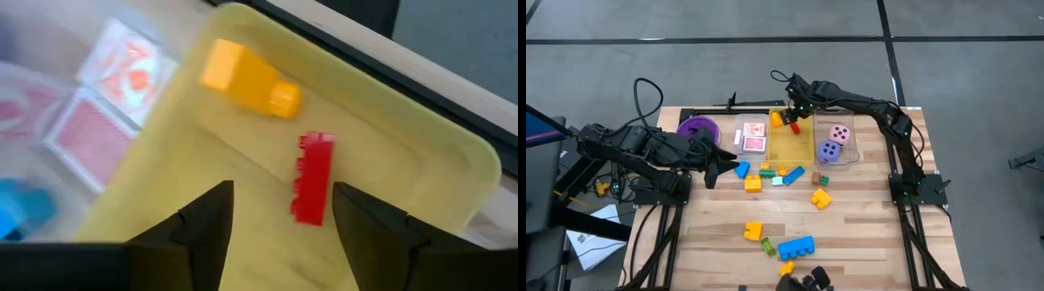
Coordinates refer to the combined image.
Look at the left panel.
Is the gripper to the left of the red block near (312, 178) in the image? Yes
lateral offset of the yellow bin near (421, 154) from the gripper fingers? Use inches. Round it. Right: 4 inches
Does the TCP fall short of the orange block near (248, 79) after 6 inches along its heading? No
Along the line the hand is pointing, how far ahead of the fingertips does the yellow bin near (421, 154) lie? Use inches. Round it. About 3 inches
quick check: the orange block near (248, 79) left or right of the tool tip Left
